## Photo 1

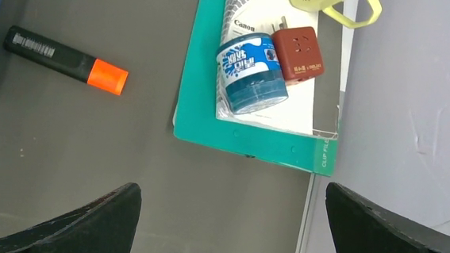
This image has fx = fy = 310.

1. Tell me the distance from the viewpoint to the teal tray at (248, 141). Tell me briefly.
The teal tray at (248, 141) lies at roughly 37.9 cm from the camera.
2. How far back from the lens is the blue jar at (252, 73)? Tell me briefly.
From the lens, the blue jar at (252, 73) is about 31.4 cm away.
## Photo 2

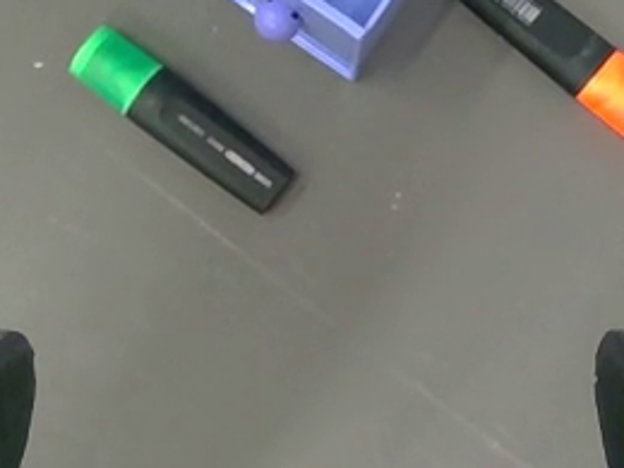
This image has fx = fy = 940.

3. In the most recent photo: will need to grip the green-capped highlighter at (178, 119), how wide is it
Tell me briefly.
From the image, the width of the green-capped highlighter at (178, 119) is estimated at 2.8 cm.
